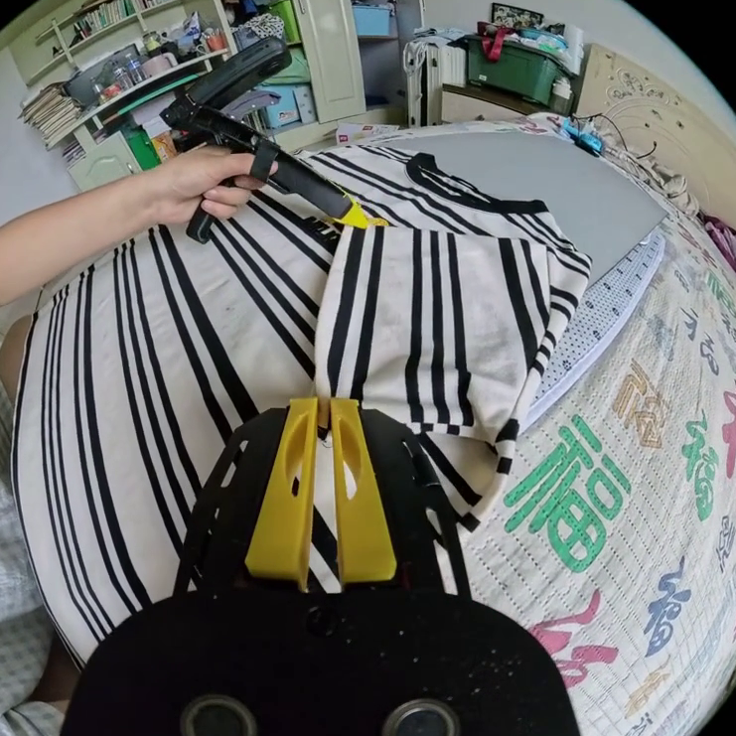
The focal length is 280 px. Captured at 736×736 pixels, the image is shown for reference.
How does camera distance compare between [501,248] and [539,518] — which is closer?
[539,518]

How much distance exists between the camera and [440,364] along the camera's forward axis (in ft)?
0.99

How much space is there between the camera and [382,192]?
0.54m

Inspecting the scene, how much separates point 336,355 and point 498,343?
7.29 inches

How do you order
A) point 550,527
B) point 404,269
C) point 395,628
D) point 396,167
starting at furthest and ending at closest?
point 396,167 > point 404,269 > point 550,527 > point 395,628

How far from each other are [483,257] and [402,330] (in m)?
0.18

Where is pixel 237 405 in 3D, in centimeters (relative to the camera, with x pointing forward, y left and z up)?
(29.6, 14.8, -4.1)

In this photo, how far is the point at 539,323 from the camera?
32.2 cm

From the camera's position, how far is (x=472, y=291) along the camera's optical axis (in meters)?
0.36

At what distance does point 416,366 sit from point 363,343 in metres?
0.07

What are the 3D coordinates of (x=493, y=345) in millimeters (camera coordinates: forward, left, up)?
(309, -143, 28)

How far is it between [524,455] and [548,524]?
0.08 metres

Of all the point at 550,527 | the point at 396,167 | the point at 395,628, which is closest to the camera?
the point at 395,628

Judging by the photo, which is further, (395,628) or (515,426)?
(515,426)

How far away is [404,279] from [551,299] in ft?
0.68

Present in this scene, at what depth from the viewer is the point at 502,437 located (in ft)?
0.82

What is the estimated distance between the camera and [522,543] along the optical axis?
0.23m

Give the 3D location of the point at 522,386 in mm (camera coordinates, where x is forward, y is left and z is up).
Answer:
(280, -166, -16)

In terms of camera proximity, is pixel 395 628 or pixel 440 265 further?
pixel 440 265

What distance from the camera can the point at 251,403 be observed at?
29.9 cm

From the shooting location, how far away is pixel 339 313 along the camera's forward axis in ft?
1.12

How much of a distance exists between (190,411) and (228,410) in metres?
0.05

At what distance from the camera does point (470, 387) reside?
0.28 meters
